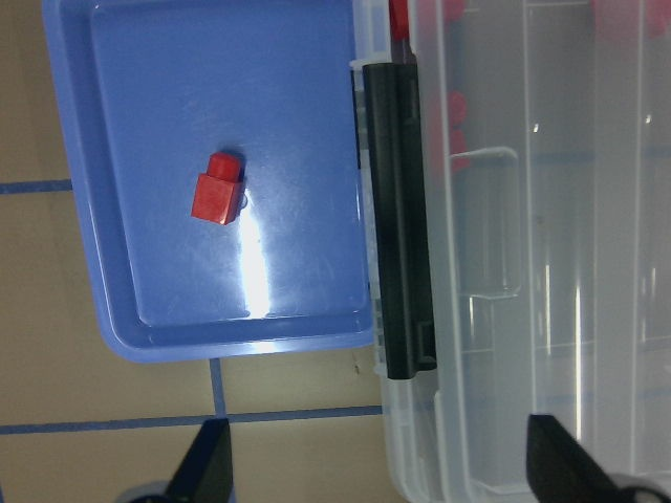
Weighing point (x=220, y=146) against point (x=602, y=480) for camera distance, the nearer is point (x=602, y=480).
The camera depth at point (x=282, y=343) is 44.0 cm.
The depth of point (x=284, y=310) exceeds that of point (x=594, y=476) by 35.0 cm.
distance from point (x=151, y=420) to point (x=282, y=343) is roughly 16.6 cm
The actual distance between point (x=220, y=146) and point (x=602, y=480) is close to 38.7 cm.
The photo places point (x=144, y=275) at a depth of 45.1 cm.
